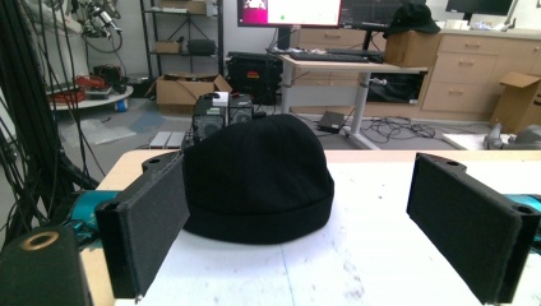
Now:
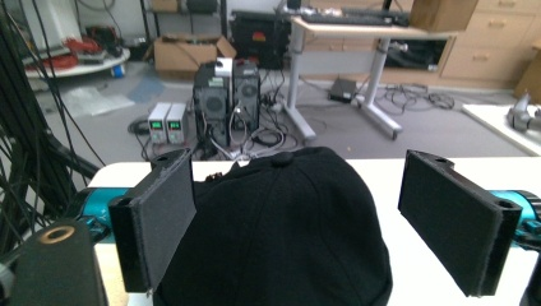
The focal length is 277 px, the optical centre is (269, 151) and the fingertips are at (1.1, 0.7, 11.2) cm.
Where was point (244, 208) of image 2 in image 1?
[229, 143]
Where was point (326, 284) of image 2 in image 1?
[286, 187]
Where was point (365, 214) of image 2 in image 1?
[313, 149]
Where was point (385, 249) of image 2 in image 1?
[328, 175]
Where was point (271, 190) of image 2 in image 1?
[250, 128]
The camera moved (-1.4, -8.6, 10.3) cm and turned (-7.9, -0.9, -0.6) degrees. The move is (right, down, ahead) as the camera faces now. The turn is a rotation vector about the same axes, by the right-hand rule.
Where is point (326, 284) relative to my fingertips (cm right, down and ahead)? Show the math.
Match in image 1: (286, 187)
Lens distortion: small
With the camera's turn undone = (286, 187) rotated by (7.9, 0.9, 0.6) degrees = (290, 149)
Parallax in y = 149 − 284 = -135 px
Pixels from centre = 149 − 151 = -2 px
Depth = (focal length × move down − pixels from centre × move ahead) / parallax = (277 × (-8.6) − (-2) × 10.3) / (-135) = (-2382.2 − (-20.6)) / (-135) = -2361.6 / (-135) = 17.5 cm
Right of the camera = (x − centre x) × depth / focal length = (326 − 269) × 17.5 / 277 = 3.6 cm
Down from the camera = (y − centre y) × depth / focal length = (284 − 151) × 17.5 / 277 = 8.4 cm
Offset = (right, down, depth) − fingertips = (3.6, 8.4, 17.5) − (1.1, 0.7, 11.2) = (2.5, 7.7, 6.3) cm
Is that point where the fingertips would close? no
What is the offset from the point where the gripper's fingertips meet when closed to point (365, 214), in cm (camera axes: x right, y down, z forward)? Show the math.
Match in image 1: (313, 149)
Lens distortion: small
With the camera's turn undone = (313, 149) rotated by (7.9, 0.9, 0.6) degrees = (318, 111)
Parallax in y = 111 − 214 = -103 px
Pixels from centre = 111 − 151 = -40 px
Depth = (focal length × move down − pixels from centre × move ahead) / parallax = (277 × (-8.6) − (-40) × 10.3) / (-103) = (-2382.2 − (-412)) / (-103) = -1970.2 / (-103) = 19.1 cm
Right of the camera = (x − centre x) × depth / focal length = (365 − 269) × 19.1 / 277 = 6.6 cm
Down from the camera = (y − centre y) × depth / focal length = (214 − 151) × 19.1 / 277 = 4.3 cm
Offset = (right, down, depth) − fingertips = (6.6, 4.3, 19.1) − (1.1, 0.7, 11.2) = (5.5, 3.6, 7.9) cm
Is that point where the fingertips would close? no
